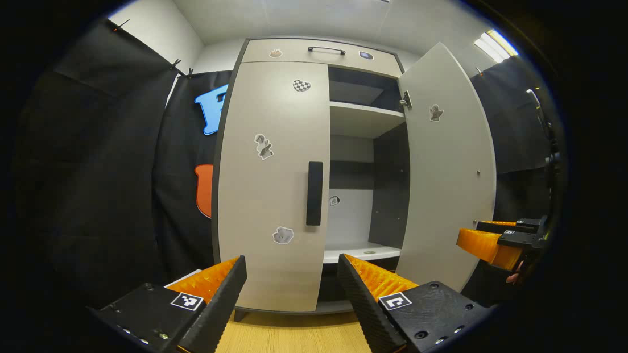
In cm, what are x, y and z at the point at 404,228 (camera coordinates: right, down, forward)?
(26.5, 16.9, 46.3)

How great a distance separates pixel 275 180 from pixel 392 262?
44.8cm

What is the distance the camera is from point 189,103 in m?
0.78

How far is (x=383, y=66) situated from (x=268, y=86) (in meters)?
0.36

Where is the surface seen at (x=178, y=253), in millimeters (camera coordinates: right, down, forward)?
(-709, 468, 688)

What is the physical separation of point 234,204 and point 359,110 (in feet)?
1.35

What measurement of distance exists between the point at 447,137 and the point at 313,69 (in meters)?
0.38

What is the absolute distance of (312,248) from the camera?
38.7cm

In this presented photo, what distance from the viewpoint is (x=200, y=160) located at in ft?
2.61

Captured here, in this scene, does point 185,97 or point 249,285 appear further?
point 185,97

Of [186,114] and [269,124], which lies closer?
[269,124]

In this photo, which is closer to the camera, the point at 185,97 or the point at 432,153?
the point at 432,153

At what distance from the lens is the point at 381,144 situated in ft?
2.11

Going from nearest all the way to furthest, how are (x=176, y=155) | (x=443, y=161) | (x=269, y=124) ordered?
(x=443, y=161)
(x=269, y=124)
(x=176, y=155)

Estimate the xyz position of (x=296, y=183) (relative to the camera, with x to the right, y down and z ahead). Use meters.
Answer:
(-0.038, 0.017, 0.386)

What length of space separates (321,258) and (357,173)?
0.43m

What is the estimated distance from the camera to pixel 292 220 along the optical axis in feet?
1.25

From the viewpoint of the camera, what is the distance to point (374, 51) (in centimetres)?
44.6

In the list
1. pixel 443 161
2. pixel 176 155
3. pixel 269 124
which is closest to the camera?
pixel 443 161

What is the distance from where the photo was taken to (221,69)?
947 mm

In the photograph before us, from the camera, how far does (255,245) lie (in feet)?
1.21

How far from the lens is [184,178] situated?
29.31 inches

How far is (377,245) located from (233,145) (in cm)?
59.4
